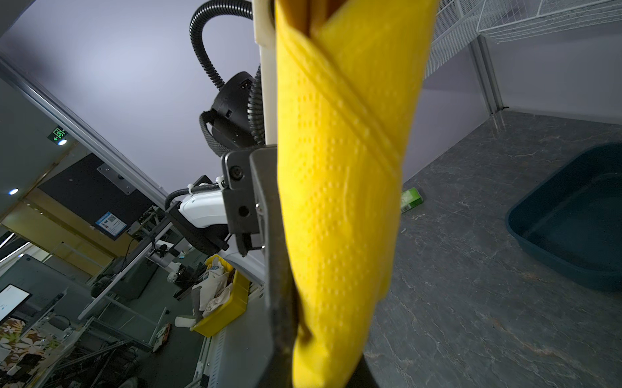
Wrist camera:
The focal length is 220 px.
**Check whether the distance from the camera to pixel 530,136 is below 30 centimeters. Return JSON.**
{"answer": false}

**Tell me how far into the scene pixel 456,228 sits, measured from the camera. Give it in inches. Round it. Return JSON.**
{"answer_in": 21}

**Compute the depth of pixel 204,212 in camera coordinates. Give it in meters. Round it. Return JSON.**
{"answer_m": 0.39}

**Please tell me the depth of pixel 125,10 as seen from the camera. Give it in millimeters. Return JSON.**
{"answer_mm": 541}

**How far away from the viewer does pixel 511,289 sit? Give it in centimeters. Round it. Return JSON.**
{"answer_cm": 39}

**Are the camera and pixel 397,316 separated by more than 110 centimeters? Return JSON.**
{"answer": false}

